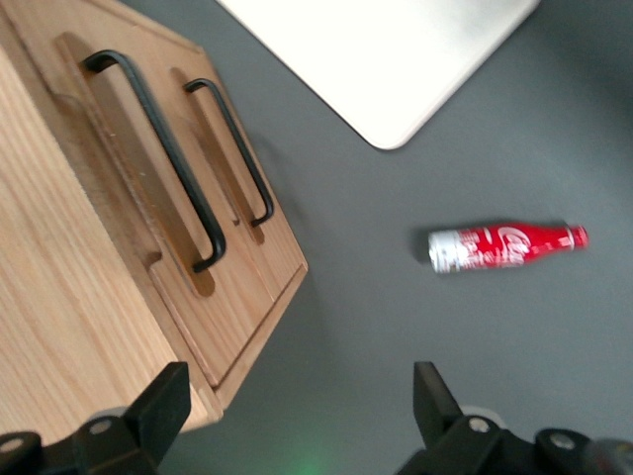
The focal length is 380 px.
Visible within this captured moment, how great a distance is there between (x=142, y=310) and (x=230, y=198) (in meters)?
0.191

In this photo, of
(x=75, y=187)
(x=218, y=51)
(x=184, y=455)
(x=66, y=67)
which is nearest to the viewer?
(x=75, y=187)

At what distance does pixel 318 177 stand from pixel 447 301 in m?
0.254

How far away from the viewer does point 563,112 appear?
1.516ft

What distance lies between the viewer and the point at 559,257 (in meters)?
0.505

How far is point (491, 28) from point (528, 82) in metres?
0.080

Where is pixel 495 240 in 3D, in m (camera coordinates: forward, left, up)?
(0.484, -0.222, -0.004)

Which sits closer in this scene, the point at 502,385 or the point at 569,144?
the point at 569,144

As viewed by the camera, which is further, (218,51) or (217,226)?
(218,51)

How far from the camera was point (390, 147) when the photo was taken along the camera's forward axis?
505mm

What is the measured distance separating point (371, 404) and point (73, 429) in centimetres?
44.3

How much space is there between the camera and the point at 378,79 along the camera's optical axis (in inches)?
19.22

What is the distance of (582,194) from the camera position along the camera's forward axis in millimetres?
481

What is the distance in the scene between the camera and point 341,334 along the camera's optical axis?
23.06 inches

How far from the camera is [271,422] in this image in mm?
649

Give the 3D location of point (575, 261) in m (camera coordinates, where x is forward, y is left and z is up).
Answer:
(0.502, -0.338, -0.032)

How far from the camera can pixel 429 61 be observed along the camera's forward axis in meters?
0.474

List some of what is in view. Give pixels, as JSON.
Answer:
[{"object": "thin matt black wire handle", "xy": [172, 154]}]
